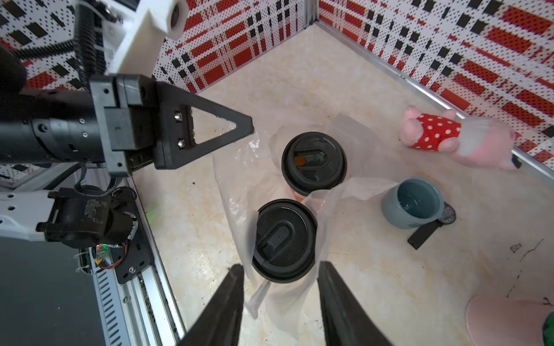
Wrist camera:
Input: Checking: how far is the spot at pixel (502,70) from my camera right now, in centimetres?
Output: About 40 cm
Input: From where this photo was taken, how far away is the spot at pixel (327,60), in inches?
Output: About 23 in
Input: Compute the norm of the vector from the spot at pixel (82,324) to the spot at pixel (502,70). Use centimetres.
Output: About 95 cm
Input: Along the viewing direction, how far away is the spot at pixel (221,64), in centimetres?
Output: About 64 cm
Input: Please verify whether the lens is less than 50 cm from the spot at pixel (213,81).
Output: No
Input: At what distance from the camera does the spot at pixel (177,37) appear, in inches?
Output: About 7 in
